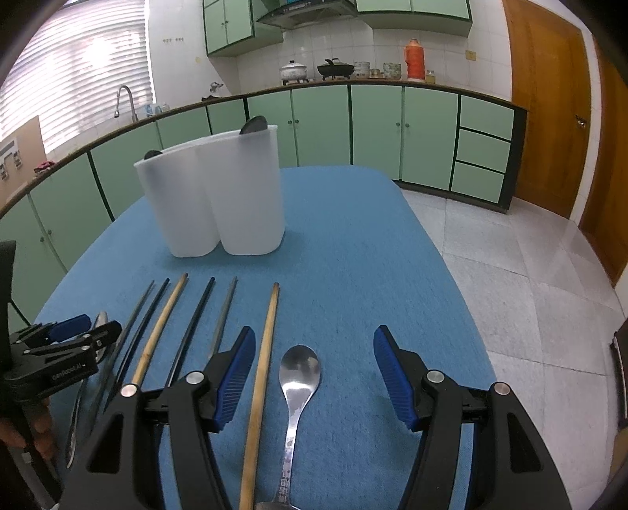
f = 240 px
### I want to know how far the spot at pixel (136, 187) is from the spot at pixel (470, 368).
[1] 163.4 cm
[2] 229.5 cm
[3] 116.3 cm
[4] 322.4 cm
[1] 163.4 cm

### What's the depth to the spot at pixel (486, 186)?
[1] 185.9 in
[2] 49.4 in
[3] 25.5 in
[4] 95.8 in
[2] 49.4 in

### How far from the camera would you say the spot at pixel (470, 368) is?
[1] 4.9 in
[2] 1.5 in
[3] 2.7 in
[1] 4.9 in

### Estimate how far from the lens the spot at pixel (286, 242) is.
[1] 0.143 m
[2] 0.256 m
[2] 0.256 m

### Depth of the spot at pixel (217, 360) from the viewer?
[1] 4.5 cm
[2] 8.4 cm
[2] 8.4 cm

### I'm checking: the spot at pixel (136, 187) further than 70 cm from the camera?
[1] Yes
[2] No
[1] Yes

